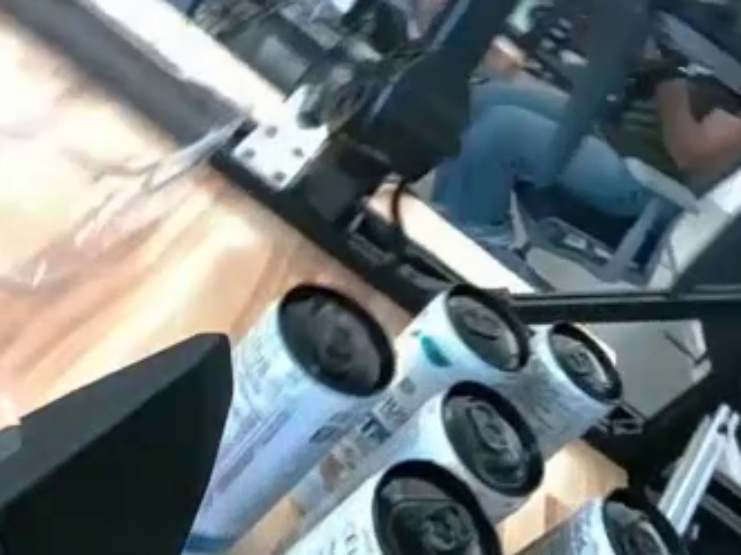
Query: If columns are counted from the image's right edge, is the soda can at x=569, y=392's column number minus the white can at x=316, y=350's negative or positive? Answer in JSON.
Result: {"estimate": "negative"}
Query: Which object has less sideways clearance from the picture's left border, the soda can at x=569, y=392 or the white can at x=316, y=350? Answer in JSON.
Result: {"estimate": "the white can"}
